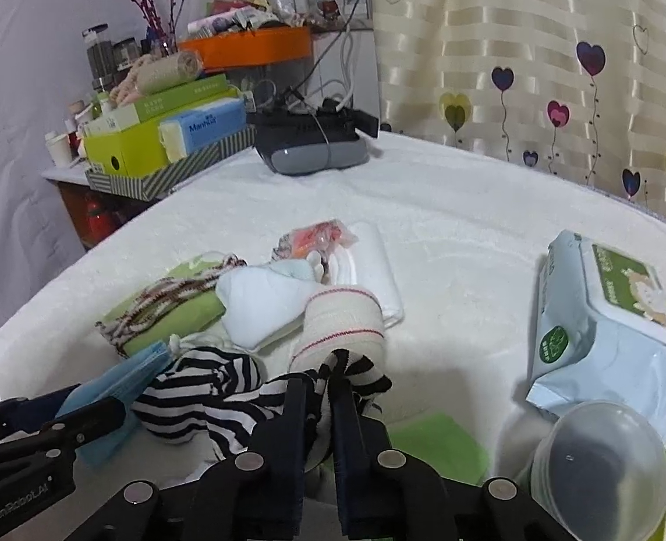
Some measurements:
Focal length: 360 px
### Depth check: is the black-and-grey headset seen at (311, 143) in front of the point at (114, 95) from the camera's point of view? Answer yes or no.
Yes.

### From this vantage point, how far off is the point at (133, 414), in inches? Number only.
6.8

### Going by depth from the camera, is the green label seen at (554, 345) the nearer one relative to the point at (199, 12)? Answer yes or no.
Yes.

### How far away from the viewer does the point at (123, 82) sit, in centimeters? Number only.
76.2

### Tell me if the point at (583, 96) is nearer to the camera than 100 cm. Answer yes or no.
Yes.

